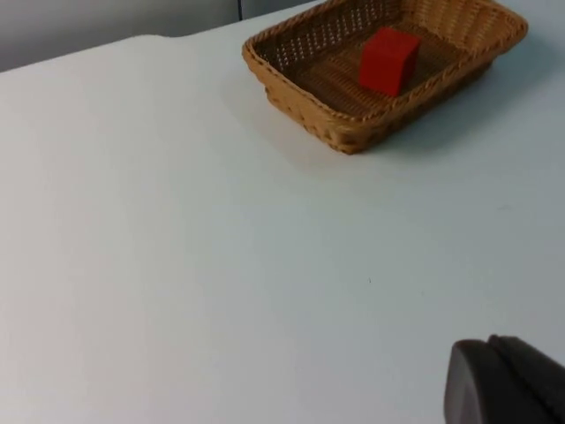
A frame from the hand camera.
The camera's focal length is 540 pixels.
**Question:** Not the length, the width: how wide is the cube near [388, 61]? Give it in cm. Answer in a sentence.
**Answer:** The width of the cube near [388, 61] is 6.6 centimeters.

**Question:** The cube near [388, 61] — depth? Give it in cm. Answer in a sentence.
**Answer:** Measured from the camera, the cube near [388, 61] is 59.2 centimeters away.

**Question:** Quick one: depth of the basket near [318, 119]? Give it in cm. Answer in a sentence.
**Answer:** Looking through the camera, the basket near [318, 119] is about 54.4 centimeters away.

